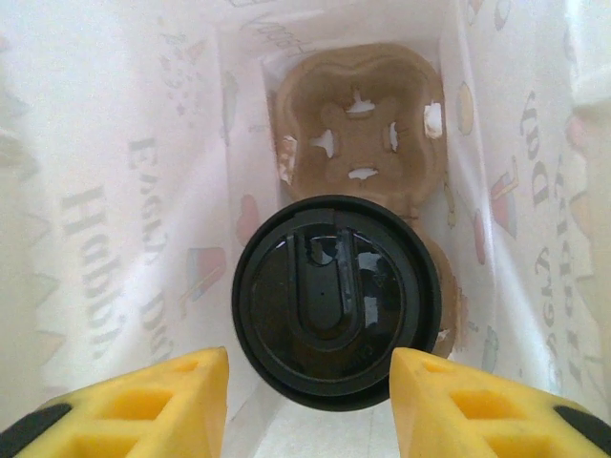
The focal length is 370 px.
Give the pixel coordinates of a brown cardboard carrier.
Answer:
(363,124)

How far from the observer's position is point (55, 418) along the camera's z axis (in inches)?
2.36

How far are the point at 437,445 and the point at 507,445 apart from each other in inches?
0.42

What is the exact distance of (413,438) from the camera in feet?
0.25

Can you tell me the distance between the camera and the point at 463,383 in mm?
72

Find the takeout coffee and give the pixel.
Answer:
(336,301)

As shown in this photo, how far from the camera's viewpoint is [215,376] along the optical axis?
8.1 centimetres

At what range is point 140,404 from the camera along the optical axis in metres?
0.07

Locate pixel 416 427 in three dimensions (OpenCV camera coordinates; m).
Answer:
(0.021, 0.040, 0.073)

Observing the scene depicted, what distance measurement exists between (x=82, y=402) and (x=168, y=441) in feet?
0.07

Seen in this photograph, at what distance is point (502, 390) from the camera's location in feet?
0.23

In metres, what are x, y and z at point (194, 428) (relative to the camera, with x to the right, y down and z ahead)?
(-0.021, 0.037, 0.067)

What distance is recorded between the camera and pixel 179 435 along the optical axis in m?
0.06

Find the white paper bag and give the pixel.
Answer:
(115, 239)

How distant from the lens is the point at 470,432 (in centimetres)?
5.7
